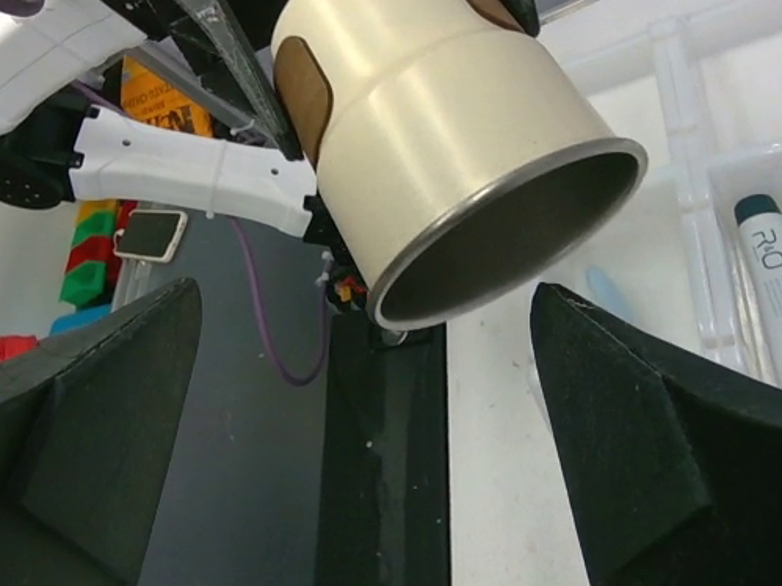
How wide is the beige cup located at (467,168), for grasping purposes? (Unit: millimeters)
61 mm
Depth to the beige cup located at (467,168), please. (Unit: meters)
0.120 m
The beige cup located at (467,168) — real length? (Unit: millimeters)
101 mm
